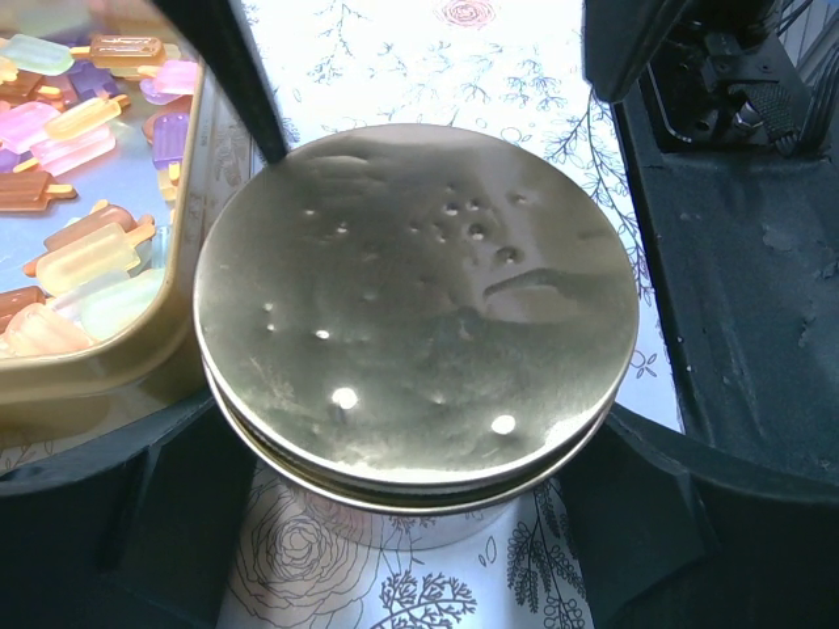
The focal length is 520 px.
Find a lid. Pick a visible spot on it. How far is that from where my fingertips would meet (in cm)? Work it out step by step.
Where the fingertips would meet: at (404, 381), depth ≈ 14.9 cm
Lid: at (417, 295), depth ≈ 9.0 cm
Forward = object depth - fingertip depth = 9.0 - 14.9 = -5.9 cm
Right of the fingertips ≈ 0.3 cm
Down from the fingertips ≈ -2.2 cm
Straight-line distance = √(forward² + right² + down²) = √((-5.9)² + 0.3² + (-2.2)²) = 6.3 cm
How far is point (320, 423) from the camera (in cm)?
7.7
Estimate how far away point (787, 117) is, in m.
0.219
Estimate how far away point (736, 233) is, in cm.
19.3
